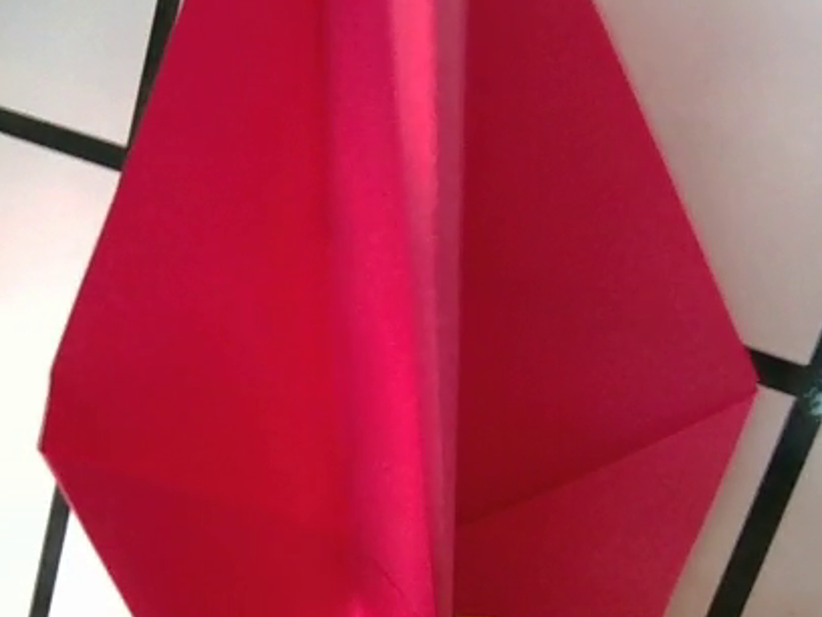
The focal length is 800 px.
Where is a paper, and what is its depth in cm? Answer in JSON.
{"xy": [399, 315], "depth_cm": 10.5}
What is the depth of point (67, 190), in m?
0.12
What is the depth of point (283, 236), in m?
0.11
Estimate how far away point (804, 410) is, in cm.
9.6
